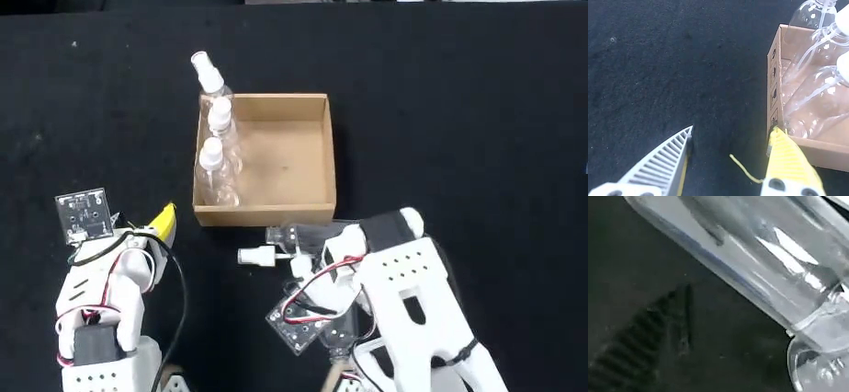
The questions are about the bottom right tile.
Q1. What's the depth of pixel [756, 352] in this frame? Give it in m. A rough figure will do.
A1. 0.21

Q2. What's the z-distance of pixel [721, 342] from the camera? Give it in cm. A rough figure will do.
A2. 20

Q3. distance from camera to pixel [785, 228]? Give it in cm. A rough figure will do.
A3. 16

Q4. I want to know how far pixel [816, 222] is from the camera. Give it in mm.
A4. 165

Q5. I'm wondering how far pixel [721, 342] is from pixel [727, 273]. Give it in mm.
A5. 38

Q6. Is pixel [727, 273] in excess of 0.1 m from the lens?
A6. yes

